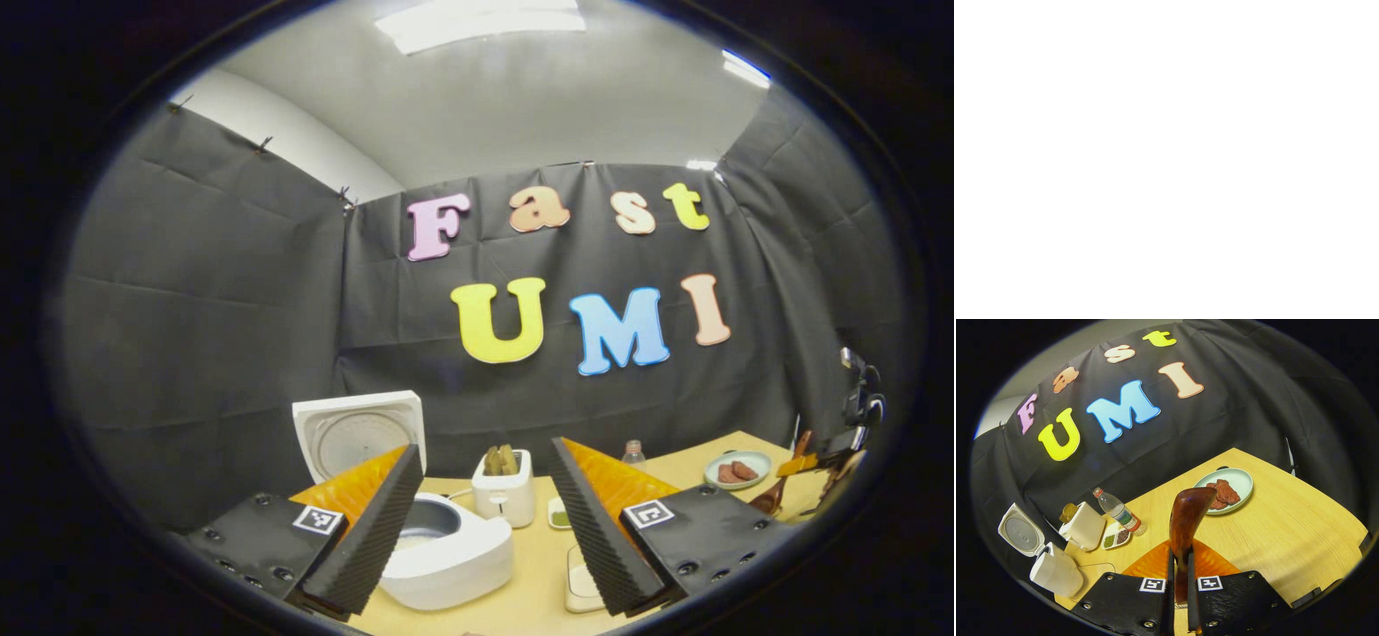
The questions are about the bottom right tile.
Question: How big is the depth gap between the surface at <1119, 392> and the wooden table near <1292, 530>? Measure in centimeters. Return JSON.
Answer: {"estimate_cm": 44.9}

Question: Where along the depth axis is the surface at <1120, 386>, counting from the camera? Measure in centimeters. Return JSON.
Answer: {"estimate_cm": 61.3}

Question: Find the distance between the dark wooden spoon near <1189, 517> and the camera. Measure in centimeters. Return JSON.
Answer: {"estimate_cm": 8.8}

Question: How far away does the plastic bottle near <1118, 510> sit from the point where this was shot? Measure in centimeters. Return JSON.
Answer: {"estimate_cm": 40.7}

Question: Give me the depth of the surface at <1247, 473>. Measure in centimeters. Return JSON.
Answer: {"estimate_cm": 36.8}

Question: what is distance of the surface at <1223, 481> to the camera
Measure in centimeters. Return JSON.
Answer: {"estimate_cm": 41.6}

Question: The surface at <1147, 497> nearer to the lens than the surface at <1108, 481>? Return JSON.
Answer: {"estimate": true}

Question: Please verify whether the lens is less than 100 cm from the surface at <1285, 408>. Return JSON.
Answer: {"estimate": true}

